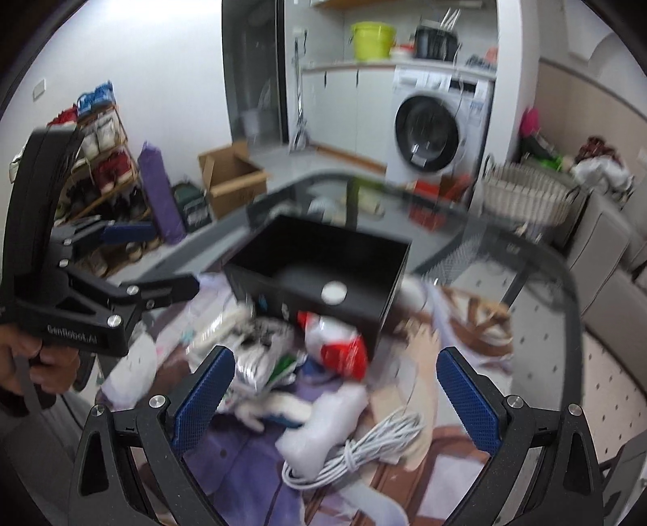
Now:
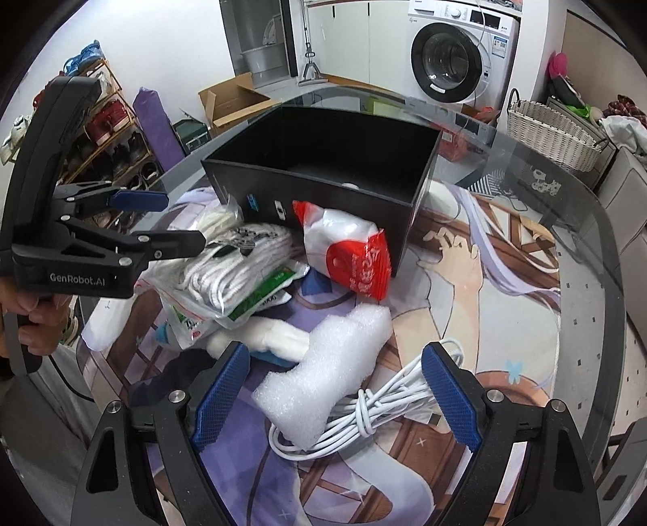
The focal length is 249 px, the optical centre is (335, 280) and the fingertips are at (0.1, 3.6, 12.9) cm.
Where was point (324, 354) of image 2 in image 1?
[322, 416]
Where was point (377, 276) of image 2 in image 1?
[357, 364]
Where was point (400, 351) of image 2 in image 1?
[375, 415]
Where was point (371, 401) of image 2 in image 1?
[355, 447]
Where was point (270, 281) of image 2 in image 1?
[281, 364]
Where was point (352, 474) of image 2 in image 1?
[343, 501]
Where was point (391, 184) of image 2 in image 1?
[371, 287]
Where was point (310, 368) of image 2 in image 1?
[313, 425]
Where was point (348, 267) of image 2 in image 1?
[336, 360]
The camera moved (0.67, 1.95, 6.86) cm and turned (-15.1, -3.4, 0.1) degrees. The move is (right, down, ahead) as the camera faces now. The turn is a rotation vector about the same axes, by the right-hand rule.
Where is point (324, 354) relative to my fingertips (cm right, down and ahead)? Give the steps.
In image 1: (322, 416)
Lens distortion: too large to triangulate
Depth: about 12.0 cm
Right of the camera = (x - centre x) * depth / focal length = (324 - 335) * 12.0 / 249 = -0.5 cm
Down from the camera = (y - centre y) * depth / focal length = (354 - 280) * 12.0 / 249 = 3.6 cm
Offset = (right, down, depth) - fingertips = (-0.5, 3.6, 12.0) - (0.1, 3.6, 12.9) = (-0.6, 0.0, -0.9) cm
Would closing now pinch that exact spot? yes
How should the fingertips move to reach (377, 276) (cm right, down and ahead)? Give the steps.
In image 1: (357, 364)
Lens distortion: too large to triangulate
Depth: about 15.0 cm
Right of the camera = (x - centre x) * depth / focal length = (377 - 335) * 15.0 / 249 = 2.5 cm
Down from the camera = (y - centre y) * depth / focal length = (276 - 280) * 15.0 / 249 = -0.2 cm
Offset = (right, down, depth) - fingertips = (2.5, -0.2, 15.0) - (0.1, 3.6, 12.9) = (2.4, -3.8, 2.1) cm
Would closing now pinch that exact spot? no
